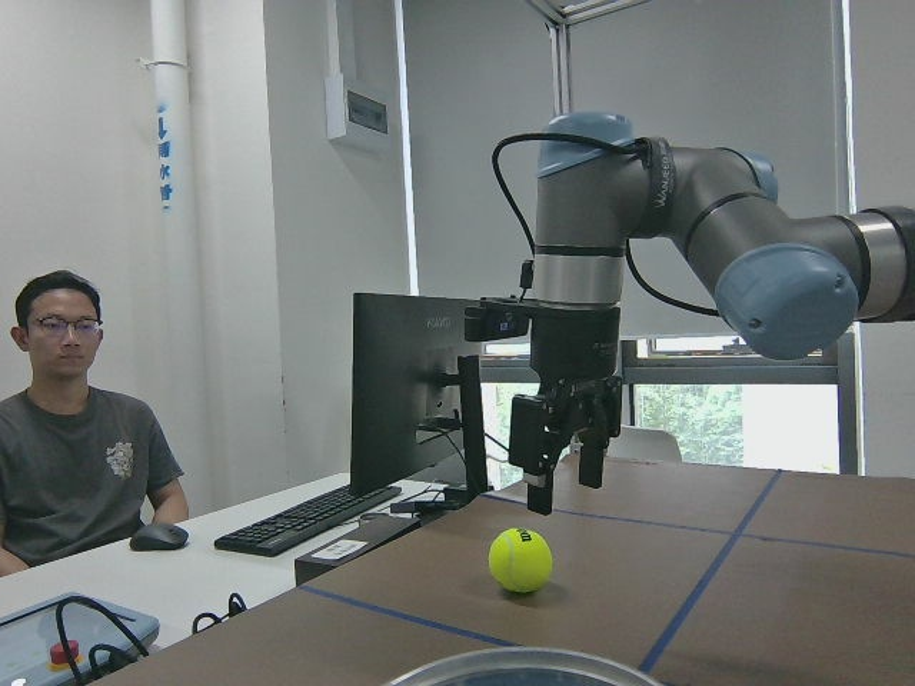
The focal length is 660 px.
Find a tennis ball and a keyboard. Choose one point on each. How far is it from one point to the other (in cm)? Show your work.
Tennis ball: at (519, 550), depth ≈ 70.8 cm
Keyboard: at (283, 529), depth ≈ 125.6 cm
Gap across the image ≈ 41.6 cm
Depth gap = 125.6 − 70.8 = 54.8 cm
Straight-line distance = √(gap across the image² + depth gap²) = √(41.6² + 54.8²) = 68.8 cm
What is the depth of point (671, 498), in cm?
104.1
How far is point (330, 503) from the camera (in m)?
1.427
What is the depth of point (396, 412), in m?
1.112
